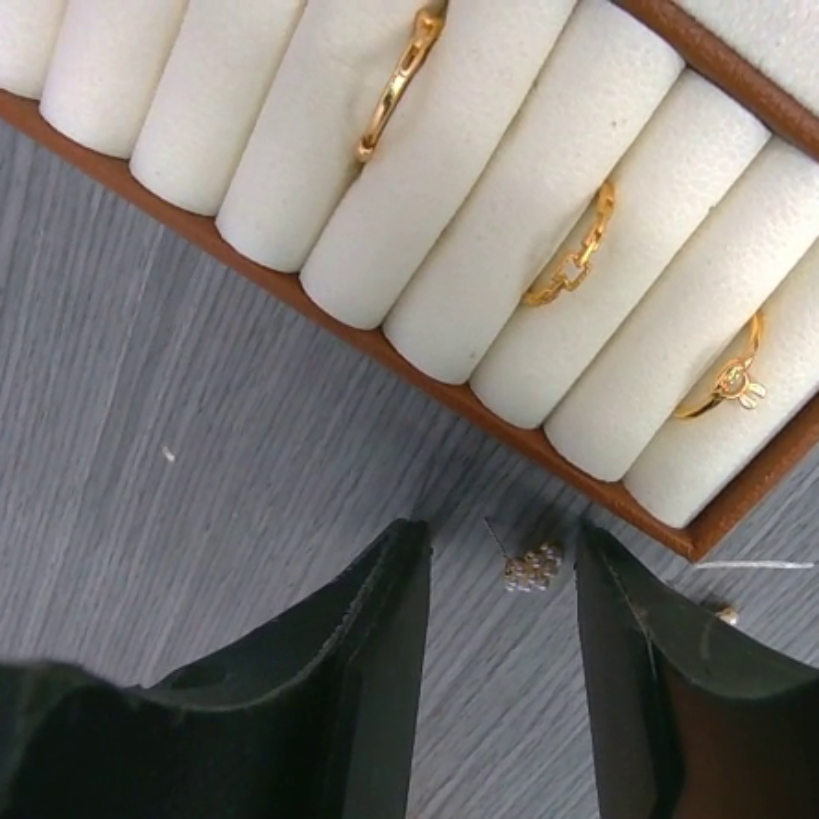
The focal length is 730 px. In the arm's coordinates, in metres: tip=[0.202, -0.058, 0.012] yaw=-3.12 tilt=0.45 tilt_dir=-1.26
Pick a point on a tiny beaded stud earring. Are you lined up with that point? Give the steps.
Tiny beaded stud earring: at (528, 572)
Going straight down, the gripper lands at: (502, 526)
Error right in the image ≈ 0.007 m
Error up in the image ≈ -0.005 m
Image right, in the arm's axes = (cos(yaw), sin(yaw)) = (cos(-3.12), sin(-3.12)) = (-1.000, -0.022)
Image up, in the arm's axes = (-sin(yaw), cos(yaw)) = (0.022, -1.000)
Move = error right × image right + error up × image up = 0.007 × (-1.000, -0.022) + (-0.005) × (0.022, -1.000) = (-0.007, 0.005) m
Target = tip + move = (0.202, -0.058) + (-0.007, 0.005) = (0.195, -0.053) m
Distance to move = √((-0.007)² + 0.005²) = 0.009 m
Lined up (within 0.02 m)? 0.009 < 0.02, so yes
